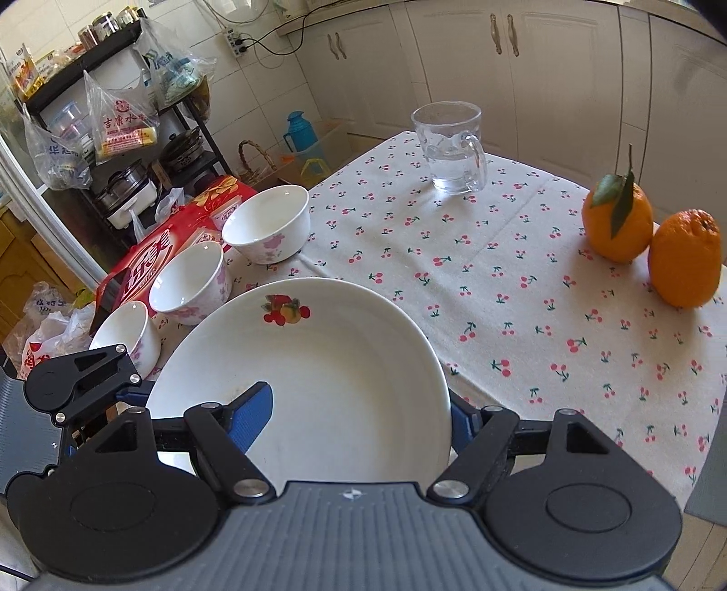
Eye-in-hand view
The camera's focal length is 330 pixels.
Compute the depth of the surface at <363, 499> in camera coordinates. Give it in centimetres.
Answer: 5.2 centimetres
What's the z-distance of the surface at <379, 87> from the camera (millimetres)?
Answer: 1258 millimetres
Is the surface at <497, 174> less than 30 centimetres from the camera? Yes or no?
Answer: no
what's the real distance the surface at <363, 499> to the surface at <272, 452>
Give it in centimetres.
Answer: 10.7 centimetres
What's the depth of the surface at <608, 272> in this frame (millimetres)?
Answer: 249 millimetres
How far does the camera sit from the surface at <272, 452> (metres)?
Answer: 0.147 metres
